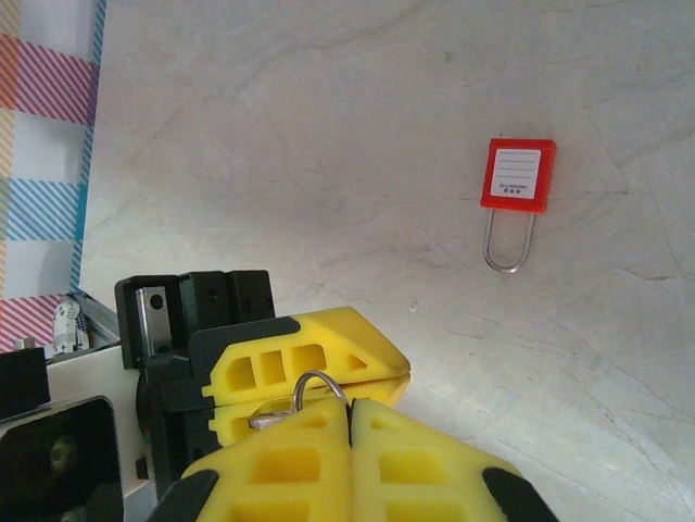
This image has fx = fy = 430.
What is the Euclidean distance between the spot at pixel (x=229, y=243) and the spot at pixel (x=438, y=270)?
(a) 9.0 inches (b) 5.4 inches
a
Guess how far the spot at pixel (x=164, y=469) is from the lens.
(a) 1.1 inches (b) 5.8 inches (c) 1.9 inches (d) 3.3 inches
b
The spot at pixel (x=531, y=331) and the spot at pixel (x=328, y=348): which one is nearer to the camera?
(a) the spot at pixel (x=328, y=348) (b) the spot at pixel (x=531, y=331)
a
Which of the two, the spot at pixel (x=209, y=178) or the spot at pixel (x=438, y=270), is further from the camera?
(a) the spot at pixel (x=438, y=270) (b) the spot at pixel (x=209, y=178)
b
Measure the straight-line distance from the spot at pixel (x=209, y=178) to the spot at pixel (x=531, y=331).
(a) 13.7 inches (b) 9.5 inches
a
